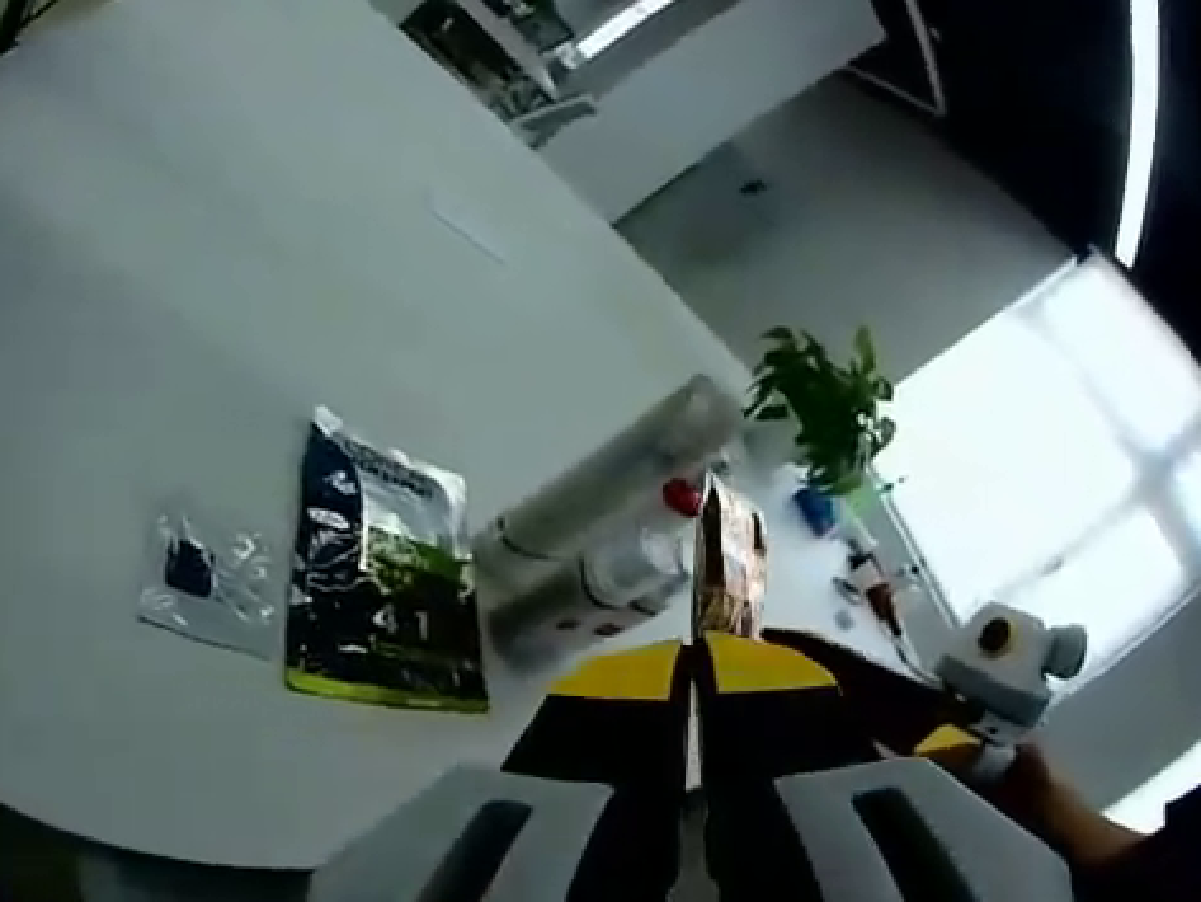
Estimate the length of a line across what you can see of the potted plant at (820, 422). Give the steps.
True size ≈ 33.1 cm
Edge pixels: (820, 344), (820, 491)
Apparent size = 491 - 344 = 147 px
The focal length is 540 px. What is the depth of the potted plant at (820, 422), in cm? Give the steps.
Distance from the camera = focal length × true size / apparent size = 540 × 33.1 / 147 = 121.6 cm
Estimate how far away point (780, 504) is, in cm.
113.0
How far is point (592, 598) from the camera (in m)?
0.256
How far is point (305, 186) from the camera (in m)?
0.346
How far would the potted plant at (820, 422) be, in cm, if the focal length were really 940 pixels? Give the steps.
Distance from the camera = focal length × true size / apparent size = 940 × 33.1 / 147 = 211.7 cm
